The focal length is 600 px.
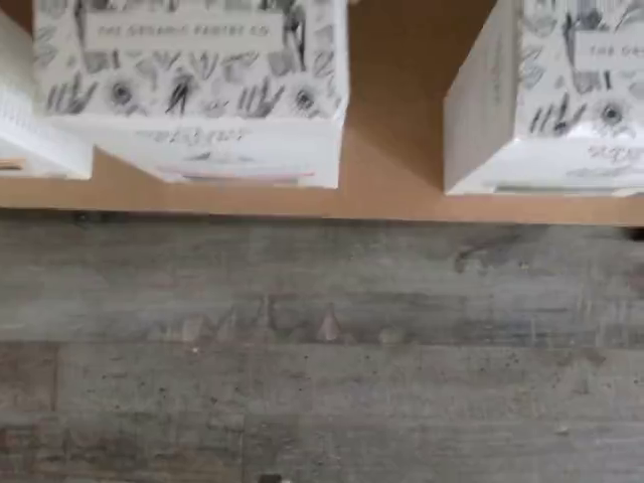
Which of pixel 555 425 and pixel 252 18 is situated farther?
pixel 555 425

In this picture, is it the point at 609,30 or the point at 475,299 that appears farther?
the point at 475,299

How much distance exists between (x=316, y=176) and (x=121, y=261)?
0.684 feet

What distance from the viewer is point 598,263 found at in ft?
1.582

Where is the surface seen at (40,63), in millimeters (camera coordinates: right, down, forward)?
(-112, -73, 236)

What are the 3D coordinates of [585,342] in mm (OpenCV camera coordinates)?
(199, 70, 478)

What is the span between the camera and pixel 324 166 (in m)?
0.335

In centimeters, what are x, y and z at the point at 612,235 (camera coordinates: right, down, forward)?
(22.3, -1.3, 48.4)

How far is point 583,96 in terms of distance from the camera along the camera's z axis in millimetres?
228

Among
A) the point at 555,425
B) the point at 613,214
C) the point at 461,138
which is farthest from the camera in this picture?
the point at 555,425

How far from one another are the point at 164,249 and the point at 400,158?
0.674 ft

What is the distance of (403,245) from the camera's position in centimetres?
48.6

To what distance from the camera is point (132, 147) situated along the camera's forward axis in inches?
11.30

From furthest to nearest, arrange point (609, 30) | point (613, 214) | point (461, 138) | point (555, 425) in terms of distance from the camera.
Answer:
point (555, 425)
point (613, 214)
point (461, 138)
point (609, 30)

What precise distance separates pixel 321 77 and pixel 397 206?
19.4 cm

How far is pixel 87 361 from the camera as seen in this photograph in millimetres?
484

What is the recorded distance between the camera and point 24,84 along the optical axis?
324 mm

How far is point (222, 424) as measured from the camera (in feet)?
1.567

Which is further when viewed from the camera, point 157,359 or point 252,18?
point 157,359

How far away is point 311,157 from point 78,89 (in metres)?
0.114

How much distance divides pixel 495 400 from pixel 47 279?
0.368m

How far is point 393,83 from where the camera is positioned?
1.367ft

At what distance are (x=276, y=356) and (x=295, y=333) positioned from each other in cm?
2.4
